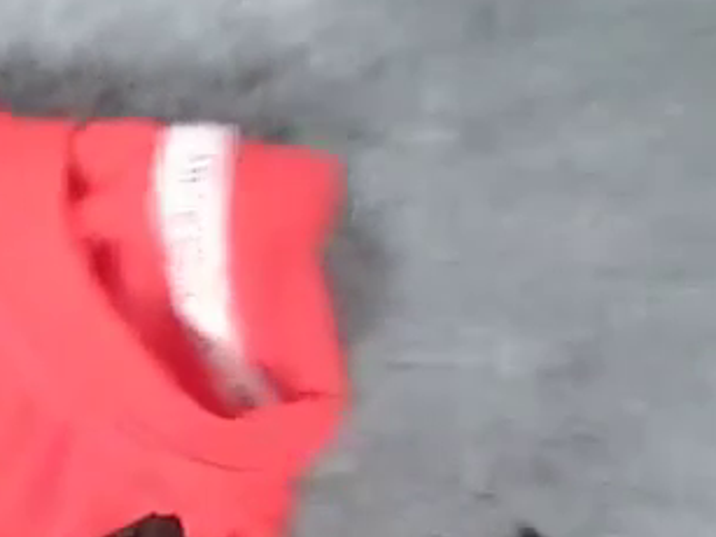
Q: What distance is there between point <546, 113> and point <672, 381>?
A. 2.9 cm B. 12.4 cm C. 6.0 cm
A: C. 6.0 cm
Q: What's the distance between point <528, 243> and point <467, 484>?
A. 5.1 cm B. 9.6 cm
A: A. 5.1 cm
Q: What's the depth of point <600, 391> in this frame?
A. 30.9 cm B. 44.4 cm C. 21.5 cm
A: C. 21.5 cm
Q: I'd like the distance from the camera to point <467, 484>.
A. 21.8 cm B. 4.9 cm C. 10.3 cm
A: A. 21.8 cm
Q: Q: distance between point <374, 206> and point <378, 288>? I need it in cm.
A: 1.6 cm.
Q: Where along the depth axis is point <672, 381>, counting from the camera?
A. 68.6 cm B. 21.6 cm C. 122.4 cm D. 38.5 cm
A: B. 21.6 cm
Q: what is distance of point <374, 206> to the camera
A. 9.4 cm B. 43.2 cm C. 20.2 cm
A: C. 20.2 cm
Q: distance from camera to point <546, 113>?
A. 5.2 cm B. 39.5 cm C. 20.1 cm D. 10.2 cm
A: C. 20.1 cm
